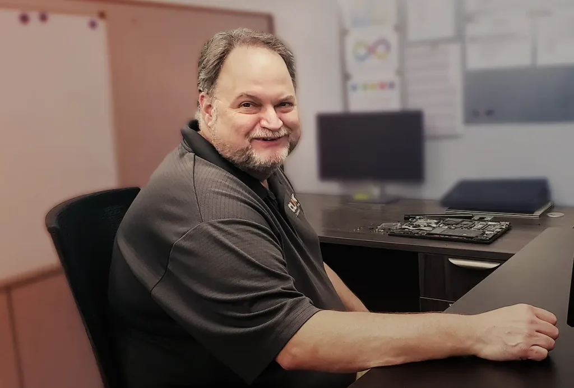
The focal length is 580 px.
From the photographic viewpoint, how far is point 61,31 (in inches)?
71.7

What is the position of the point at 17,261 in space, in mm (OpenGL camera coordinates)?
(-816, -203, -1743)

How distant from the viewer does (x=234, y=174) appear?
4.09 feet

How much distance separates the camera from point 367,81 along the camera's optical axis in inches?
102

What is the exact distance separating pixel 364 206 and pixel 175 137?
0.85m

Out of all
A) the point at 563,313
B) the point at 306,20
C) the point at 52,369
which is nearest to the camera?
the point at 563,313

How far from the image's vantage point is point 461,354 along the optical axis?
0.95 meters

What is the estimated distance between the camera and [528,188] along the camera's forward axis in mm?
2217

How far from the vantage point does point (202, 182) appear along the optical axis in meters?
1.13

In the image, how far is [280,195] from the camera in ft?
4.58

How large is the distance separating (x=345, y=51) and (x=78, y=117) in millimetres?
1272

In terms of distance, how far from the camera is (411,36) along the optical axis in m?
2.45

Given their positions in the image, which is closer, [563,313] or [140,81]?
[563,313]

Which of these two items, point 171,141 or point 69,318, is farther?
point 171,141

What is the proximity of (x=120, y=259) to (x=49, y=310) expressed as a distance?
789 millimetres

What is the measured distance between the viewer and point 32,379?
5.96 ft

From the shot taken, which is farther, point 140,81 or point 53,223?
point 140,81

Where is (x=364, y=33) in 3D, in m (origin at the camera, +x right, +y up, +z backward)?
(0.34, 0.71, -2.57)

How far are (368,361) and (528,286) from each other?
459 millimetres

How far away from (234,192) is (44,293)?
1011 millimetres

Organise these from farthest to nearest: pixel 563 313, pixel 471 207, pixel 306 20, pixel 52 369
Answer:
pixel 306 20 → pixel 471 207 → pixel 52 369 → pixel 563 313

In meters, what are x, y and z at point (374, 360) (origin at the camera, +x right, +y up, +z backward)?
(0.15, -0.28, -0.98)

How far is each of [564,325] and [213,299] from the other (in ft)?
2.05
